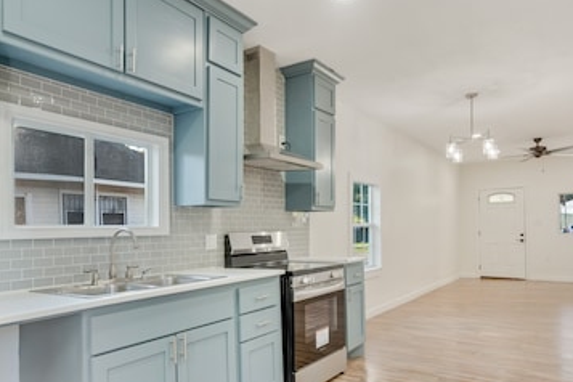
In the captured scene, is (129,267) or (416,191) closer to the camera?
(129,267)

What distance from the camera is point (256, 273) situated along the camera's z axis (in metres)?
2.76

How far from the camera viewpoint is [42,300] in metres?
1.80

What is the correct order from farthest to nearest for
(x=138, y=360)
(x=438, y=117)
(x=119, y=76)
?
(x=438, y=117)
(x=119, y=76)
(x=138, y=360)

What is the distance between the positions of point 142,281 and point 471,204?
30.7ft

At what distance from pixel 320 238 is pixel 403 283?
112 inches

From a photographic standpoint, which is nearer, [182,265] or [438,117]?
[182,265]

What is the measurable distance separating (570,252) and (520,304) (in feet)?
11.0

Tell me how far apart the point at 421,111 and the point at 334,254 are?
227 centimetres

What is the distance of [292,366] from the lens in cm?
300

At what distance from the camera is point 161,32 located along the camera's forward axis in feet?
8.60

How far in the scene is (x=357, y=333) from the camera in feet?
13.2

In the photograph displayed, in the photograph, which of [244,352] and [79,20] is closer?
[79,20]

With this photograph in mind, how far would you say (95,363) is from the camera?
177 centimetres

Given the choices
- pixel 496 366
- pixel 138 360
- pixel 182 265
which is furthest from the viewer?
pixel 496 366

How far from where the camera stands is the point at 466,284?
9.06m

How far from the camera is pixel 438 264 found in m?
8.90

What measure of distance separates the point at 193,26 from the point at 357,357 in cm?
310

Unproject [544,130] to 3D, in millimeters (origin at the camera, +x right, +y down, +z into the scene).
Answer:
(3944, -882, 7008)

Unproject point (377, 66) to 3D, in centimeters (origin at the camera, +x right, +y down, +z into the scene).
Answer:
(85, -114, 431)

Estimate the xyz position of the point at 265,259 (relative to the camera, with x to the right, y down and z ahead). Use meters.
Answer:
(-0.18, 0.59, 3.70)

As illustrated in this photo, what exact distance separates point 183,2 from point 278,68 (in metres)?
1.53

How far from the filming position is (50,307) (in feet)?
5.38
